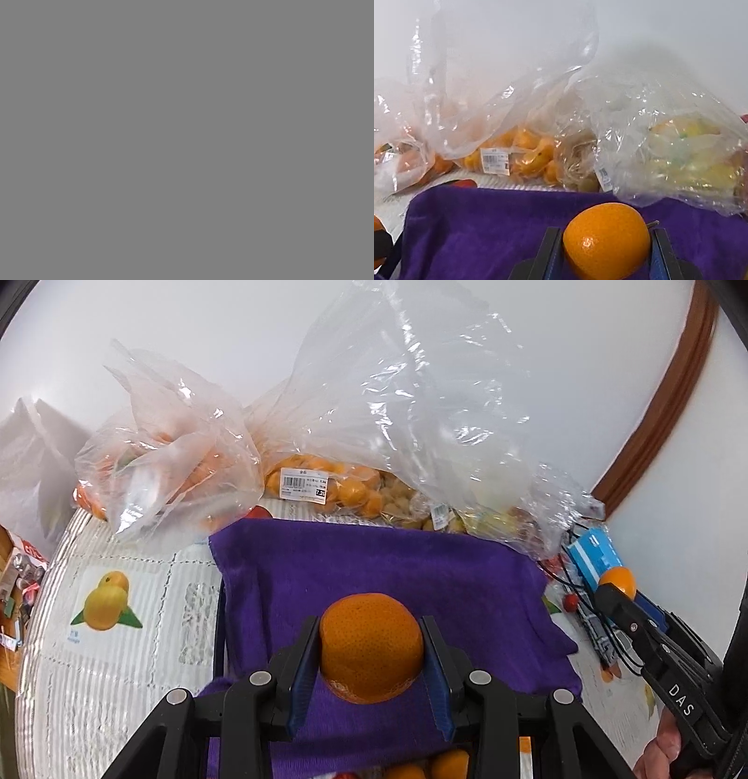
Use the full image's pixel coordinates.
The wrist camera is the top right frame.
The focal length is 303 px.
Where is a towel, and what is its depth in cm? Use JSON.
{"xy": [512, 232], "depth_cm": 31.9}
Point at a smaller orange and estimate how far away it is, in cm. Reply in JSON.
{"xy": [605, 241], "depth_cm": 10.3}
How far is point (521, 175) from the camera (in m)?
0.37
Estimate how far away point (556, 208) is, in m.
0.32
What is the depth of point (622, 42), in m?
0.38
